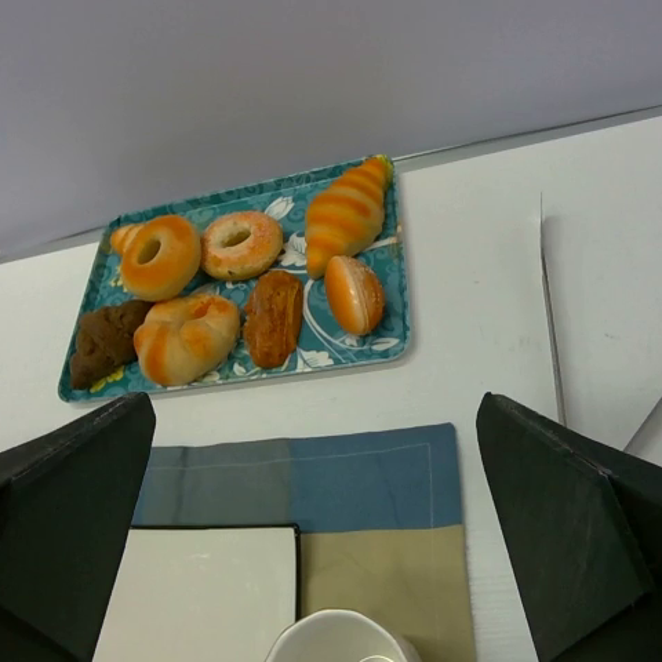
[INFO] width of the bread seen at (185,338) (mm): 100
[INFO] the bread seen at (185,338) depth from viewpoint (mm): 513
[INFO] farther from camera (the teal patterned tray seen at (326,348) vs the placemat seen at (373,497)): teal patterned tray
